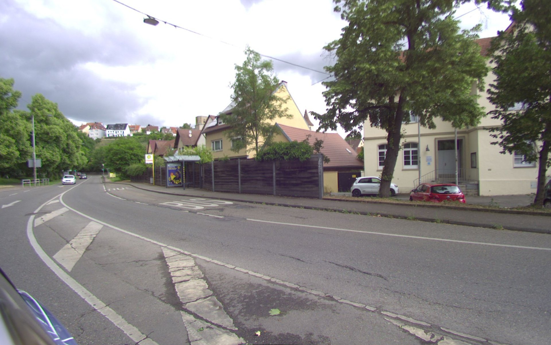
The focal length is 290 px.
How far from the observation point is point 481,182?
19525 mm

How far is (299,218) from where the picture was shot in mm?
9315

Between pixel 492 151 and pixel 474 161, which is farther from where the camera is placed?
pixel 474 161

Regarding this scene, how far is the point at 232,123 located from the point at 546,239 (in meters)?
15.0

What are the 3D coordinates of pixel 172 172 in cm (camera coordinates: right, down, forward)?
(-903, 5, 2631)

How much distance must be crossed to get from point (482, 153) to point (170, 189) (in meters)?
23.9

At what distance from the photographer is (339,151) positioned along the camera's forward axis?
3478cm

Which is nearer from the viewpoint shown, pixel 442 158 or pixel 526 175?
pixel 526 175

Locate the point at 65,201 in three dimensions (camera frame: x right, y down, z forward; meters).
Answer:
(-12.79, 1.79, 17.82)

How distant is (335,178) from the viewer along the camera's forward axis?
26.0 meters

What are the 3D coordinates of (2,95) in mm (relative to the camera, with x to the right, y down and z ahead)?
(-32922, -9056, 35090)

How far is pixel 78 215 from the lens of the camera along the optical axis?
11072mm

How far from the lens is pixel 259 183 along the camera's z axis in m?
16.2

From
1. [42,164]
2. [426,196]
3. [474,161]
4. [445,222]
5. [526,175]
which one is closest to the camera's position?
[445,222]

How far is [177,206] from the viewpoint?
1388 centimetres

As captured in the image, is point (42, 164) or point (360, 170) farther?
point (42, 164)

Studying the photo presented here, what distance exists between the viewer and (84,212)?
1203cm

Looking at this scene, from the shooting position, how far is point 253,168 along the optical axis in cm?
1668

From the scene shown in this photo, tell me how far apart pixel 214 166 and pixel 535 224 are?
1640 cm

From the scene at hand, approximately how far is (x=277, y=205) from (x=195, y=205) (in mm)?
4299

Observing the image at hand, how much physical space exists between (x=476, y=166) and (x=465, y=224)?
15.9m

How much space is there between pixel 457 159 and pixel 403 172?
4.18 metres

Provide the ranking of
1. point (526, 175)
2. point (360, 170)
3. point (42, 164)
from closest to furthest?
1. point (526, 175)
2. point (360, 170)
3. point (42, 164)
